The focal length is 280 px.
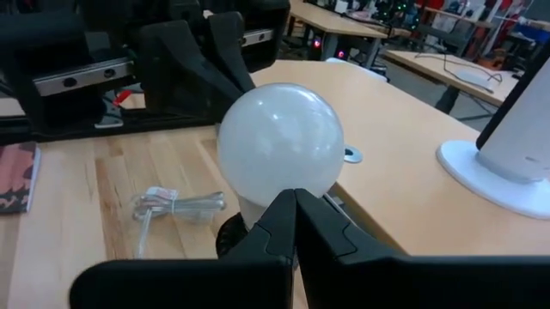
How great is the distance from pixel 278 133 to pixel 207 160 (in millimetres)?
429

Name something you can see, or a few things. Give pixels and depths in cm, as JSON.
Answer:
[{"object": "bulb", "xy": [279, 141], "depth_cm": 13.0}]

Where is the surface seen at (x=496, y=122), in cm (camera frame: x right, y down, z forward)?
(52.2, -7.2, 65.3)

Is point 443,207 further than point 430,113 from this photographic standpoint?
No

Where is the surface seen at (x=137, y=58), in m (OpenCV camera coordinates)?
(-0.077, -0.053, 0.158)

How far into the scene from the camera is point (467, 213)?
1.854 ft

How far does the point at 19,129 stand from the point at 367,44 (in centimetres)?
308.2

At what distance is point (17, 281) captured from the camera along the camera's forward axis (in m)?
0.30

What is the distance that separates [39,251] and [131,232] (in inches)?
3.95

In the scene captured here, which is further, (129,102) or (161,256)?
(129,102)

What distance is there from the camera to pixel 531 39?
373.7cm

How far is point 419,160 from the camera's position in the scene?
27.69 inches

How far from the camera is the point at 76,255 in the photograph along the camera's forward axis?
1.112 ft

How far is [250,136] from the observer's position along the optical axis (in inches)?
5.25

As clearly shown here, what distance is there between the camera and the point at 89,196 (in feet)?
1.35

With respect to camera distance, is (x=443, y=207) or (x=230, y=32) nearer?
(x=230, y=32)

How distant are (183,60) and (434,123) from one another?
988mm

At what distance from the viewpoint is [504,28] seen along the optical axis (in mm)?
3737
